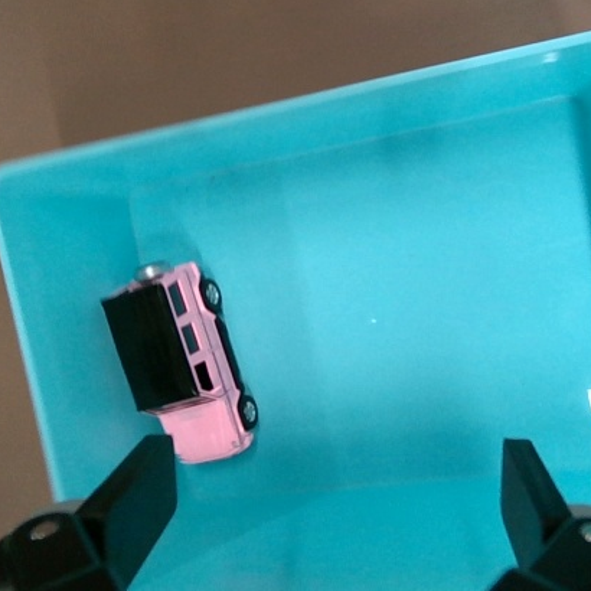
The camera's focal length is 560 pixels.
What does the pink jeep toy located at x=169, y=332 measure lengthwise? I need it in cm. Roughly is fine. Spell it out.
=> thirteen centimetres
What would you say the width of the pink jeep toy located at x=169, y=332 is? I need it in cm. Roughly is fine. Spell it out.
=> six centimetres
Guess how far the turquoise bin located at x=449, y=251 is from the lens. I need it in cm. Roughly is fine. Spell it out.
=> thirty-four centimetres
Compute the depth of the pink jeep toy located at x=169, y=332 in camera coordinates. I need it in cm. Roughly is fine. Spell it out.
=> thirty-three centimetres
